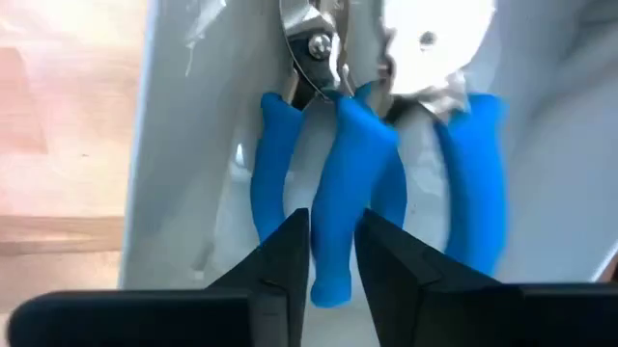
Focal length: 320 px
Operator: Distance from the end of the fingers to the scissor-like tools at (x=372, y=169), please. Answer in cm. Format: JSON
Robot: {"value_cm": 2.7}
